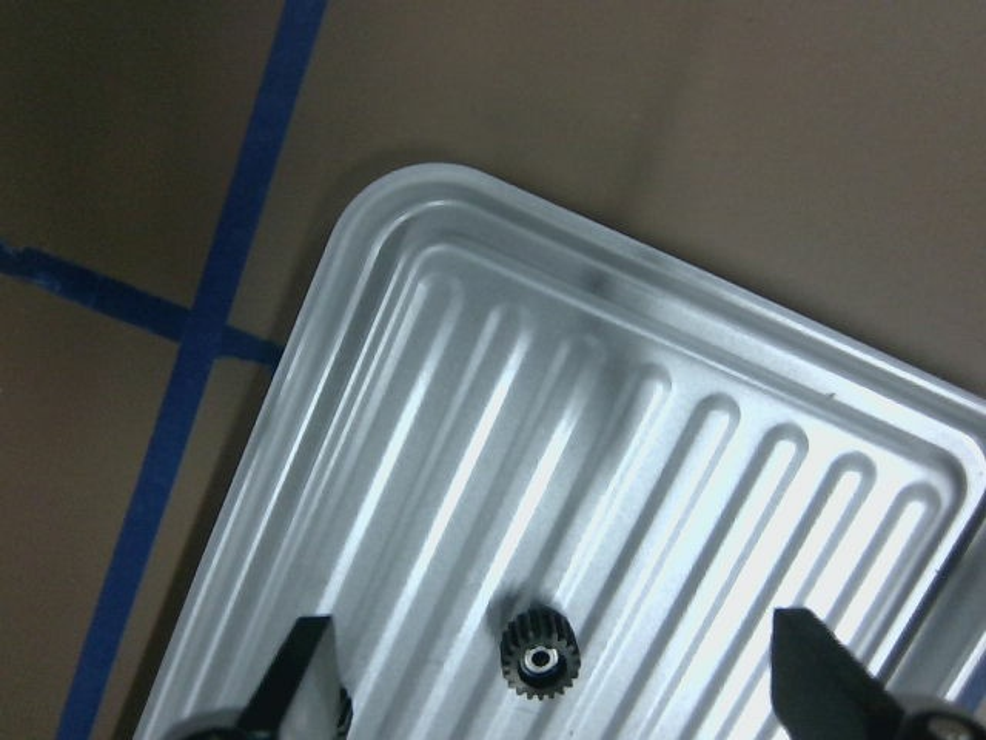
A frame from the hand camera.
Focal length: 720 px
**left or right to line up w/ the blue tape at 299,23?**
left

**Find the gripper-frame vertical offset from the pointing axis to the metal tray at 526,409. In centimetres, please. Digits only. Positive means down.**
-4.4

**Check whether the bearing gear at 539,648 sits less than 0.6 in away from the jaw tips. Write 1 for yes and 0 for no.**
0

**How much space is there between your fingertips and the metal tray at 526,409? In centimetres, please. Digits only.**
5.8

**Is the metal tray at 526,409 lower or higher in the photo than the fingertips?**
higher

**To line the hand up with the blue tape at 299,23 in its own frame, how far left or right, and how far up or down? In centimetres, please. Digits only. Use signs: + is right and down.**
-6.2, -14.3

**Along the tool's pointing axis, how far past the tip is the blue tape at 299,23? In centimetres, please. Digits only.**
3.3

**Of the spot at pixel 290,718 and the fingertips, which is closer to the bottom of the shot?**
the spot at pixel 290,718

